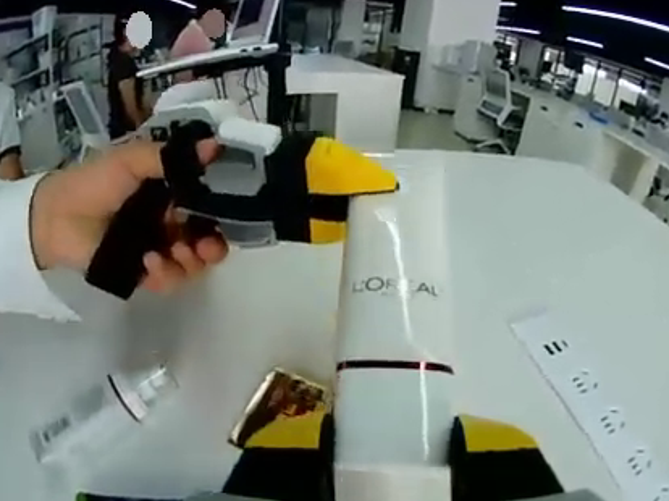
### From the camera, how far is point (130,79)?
approximately 1.319 m

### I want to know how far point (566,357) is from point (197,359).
approximately 0.292 m

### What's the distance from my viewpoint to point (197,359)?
approximately 0.228 m

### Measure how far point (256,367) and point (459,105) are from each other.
approximately 3.872 m

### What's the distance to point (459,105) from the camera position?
approximately 3.393 m

